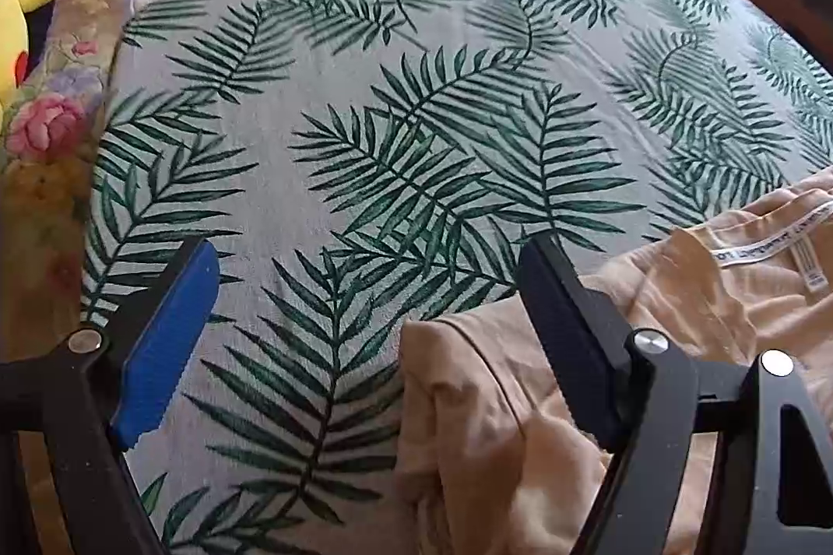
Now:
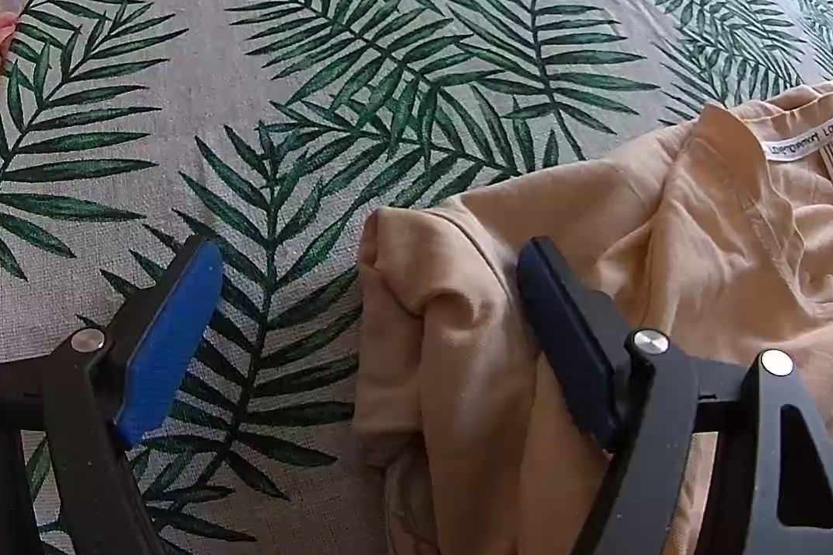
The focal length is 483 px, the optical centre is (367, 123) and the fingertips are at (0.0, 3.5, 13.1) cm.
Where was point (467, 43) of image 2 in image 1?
[486, 179]
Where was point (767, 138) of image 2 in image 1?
[737, 244]
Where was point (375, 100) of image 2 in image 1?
[413, 231]
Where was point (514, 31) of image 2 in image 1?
[525, 166]
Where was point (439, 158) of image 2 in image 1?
[462, 277]
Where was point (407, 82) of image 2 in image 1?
[438, 216]
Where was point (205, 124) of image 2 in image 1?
[279, 249]
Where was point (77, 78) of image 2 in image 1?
[165, 199]
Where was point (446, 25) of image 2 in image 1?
[469, 163]
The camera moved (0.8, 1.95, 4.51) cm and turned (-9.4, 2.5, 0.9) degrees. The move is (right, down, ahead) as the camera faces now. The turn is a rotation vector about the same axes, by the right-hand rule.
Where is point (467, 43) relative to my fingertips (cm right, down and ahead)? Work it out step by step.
In image 1: (486, 179)
Lens distortion: too large to triangulate
Estimated depth ~ 17.7 cm
Right of the camera ~ 3.8 cm
Down from the camera ~ -3.0 cm
From the fingertips = (right, down, depth) - fingertips = (3.8, -3.0, 17.7) - (0.0, 3.5, 13.1) = (3.8, -6.5, 4.6) cm
Is that point where the fingertips would close? no
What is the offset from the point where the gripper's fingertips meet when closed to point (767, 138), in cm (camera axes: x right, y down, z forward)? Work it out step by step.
In image 1: (737, 244)
Lens distortion: large, but it mostly cancels out here
Corrected for the turn = (737, 244) rotated by (9.4, -2.5, -0.9) degrees = (697, 155)
Shift in x = 697 - 767 = -70 px
Pixels from centre = 697 - 367 = 330 px
Depth = (focal length * move right - pixels from centre * move ahead) / shift = (483 * 0.8 - 330 * 4.51) / (-70) = (386.4 - 1488.3) / (-70) = -1101.9 / (-70) = 15.7 cm
Right of the camera ~ 17.5 cm
Down from the camera ~ 0.6 cm
From the fingertips = (right, down, depth) - fingertips = (17.5, 0.6, 15.7) - (0.0, 3.5, 13.1) = (17.5, -2.9, 2.6) cm
Is that point where the fingertips would close? no
